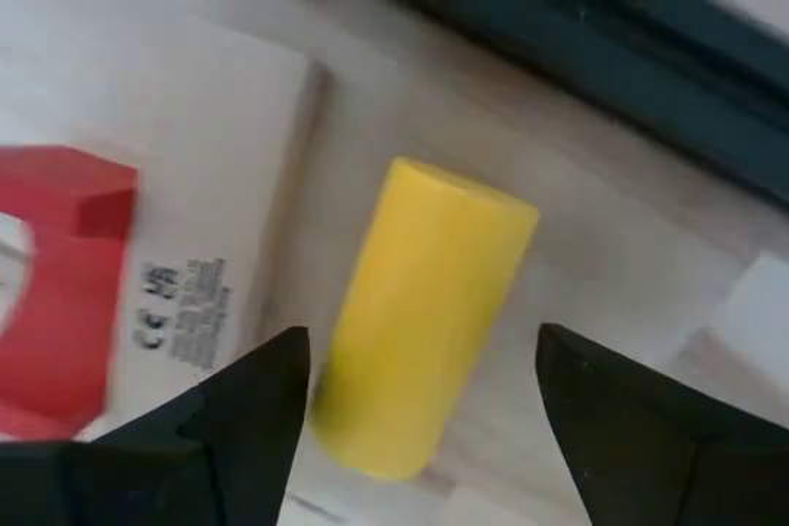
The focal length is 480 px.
(1) To keep a tool well away from the pale wood block at (221,219), on which side of the yellow cylinder at (425,313) should it wait, left or right in the image?
Solution: Right.
(2) Which direction in the camera image, right or left, would you advise sending the gripper so it ends up nearer the pale wood block at (221,219)?
Solution: Left.
(3) Interpolating halfway from the red arch block at (31,294) toward the yellow cylinder at (425,313), is the new point to the right or left of where you started?
Solution: Right.
